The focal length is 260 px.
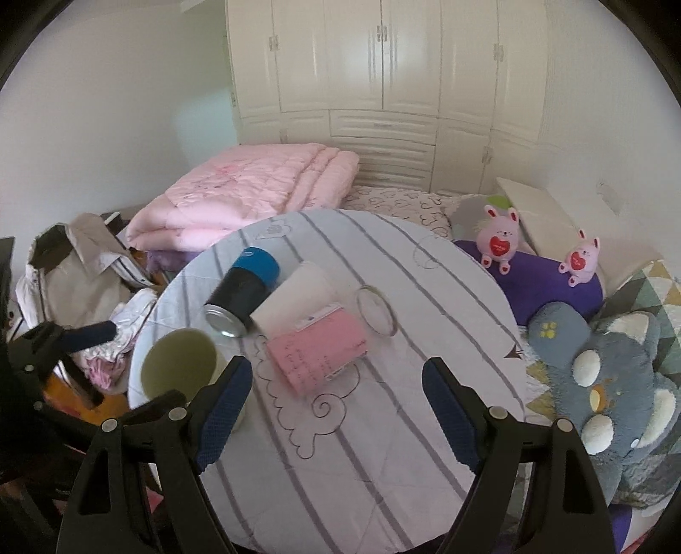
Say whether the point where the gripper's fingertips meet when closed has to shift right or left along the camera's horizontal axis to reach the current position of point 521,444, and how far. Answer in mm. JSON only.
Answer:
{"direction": "right", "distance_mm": 54}

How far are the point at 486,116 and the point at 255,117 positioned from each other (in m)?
1.794

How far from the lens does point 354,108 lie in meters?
1.568

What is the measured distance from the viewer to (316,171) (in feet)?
4.004

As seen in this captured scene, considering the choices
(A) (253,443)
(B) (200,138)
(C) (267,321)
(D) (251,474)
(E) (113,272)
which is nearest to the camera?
(D) (251,474)

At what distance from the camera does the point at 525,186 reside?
1272mm

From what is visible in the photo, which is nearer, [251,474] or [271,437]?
[251,474]

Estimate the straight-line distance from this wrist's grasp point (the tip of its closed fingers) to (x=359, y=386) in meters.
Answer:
0.154

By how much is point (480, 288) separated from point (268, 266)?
1.016ft

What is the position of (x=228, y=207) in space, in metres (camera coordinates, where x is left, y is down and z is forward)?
(0.404, -0.320, 0.903)

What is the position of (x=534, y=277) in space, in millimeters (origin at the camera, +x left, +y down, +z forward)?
(-550, -41, 573)

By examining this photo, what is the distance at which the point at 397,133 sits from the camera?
162.6cm

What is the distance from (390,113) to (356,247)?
1.663m

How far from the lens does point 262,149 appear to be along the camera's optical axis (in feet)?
4.693

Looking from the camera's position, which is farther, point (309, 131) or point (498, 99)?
point (309, 131)

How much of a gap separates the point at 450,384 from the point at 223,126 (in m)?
3.639

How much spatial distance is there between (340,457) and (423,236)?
14.90 inches

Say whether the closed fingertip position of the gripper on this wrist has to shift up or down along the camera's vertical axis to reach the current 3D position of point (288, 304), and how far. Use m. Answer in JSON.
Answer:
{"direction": "up", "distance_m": 0.024}

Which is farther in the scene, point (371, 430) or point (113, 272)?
point (113, 272)

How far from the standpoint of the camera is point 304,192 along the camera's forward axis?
3.500 feet

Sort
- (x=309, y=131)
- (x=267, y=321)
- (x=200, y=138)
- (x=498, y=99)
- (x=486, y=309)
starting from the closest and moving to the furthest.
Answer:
(x=267, y=321) → (x=486, y=309) → (x=498, y=99) → (x=309, y=131) → (x=200, y=138)

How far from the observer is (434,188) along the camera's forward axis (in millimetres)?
1843

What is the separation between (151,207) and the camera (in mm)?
989

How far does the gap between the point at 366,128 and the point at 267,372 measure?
1916 mm

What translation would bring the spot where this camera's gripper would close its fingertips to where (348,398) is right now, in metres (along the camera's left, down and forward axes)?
(-0.012, 0.074, 0.129)

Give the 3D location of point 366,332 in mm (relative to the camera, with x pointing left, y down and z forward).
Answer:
(-38, 49, 315)

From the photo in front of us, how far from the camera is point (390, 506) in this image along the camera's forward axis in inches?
6.92
